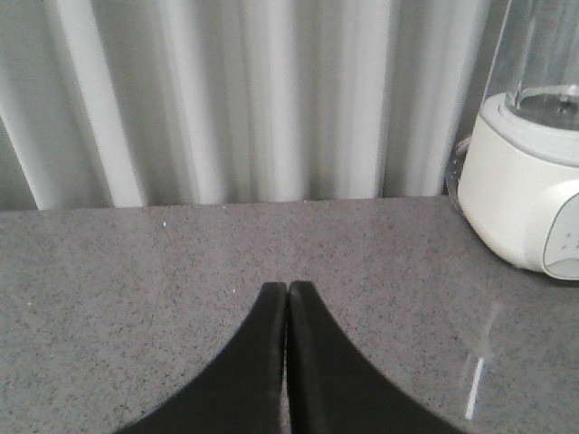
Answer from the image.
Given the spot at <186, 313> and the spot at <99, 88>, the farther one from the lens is the spot at <99, 88>.
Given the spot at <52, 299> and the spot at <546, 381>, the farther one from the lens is the spot at <52, 299>.
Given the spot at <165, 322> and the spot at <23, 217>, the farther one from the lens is the spot at <23, 217>.
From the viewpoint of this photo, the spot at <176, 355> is 481 mm away.
